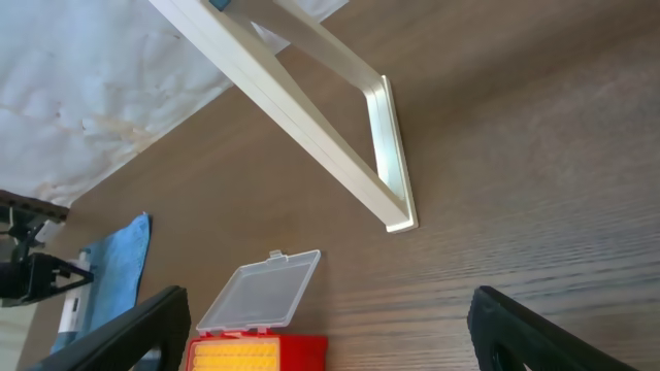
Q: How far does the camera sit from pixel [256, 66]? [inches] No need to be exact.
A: Pixel [256, 66] sits about 7in away.
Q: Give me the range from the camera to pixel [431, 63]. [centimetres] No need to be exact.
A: Roughly 34cm.
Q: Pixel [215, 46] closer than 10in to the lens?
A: yes
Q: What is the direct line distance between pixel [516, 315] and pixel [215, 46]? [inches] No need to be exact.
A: Best guess: 7in.
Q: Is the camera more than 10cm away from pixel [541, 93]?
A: yes
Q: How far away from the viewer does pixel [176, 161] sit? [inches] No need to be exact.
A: 24in, roughly.
